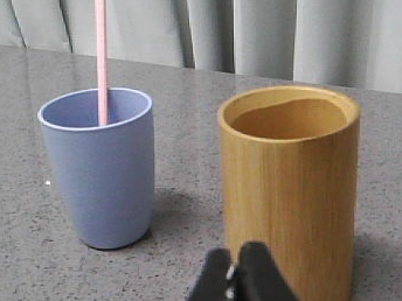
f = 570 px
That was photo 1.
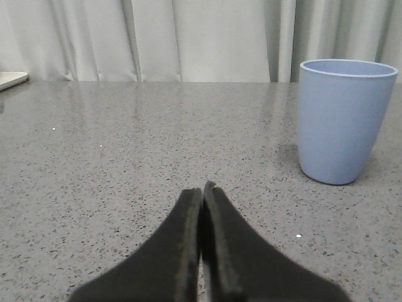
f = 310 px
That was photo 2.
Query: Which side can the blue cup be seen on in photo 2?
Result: Right.
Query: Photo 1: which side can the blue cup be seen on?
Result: Left.
